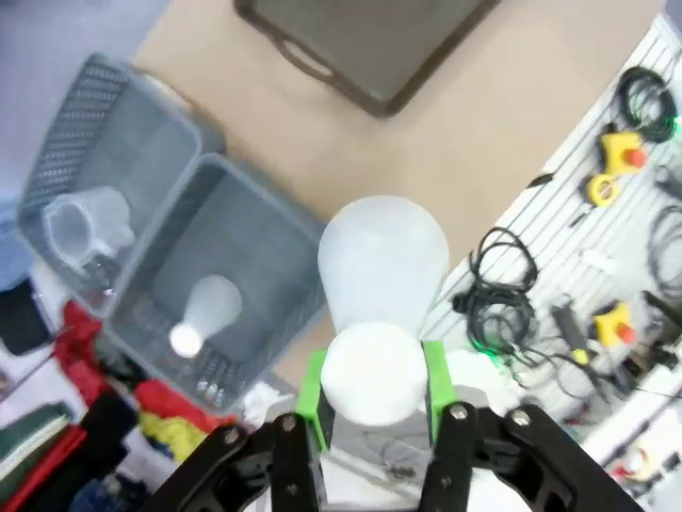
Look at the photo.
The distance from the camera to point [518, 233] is 69.0 centimetres.
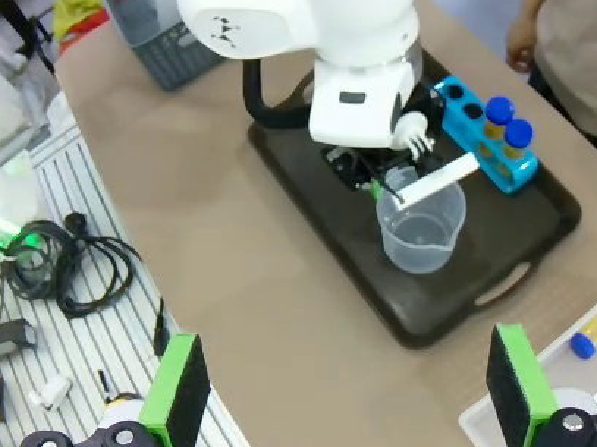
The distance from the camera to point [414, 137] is 41.9 centimetres.
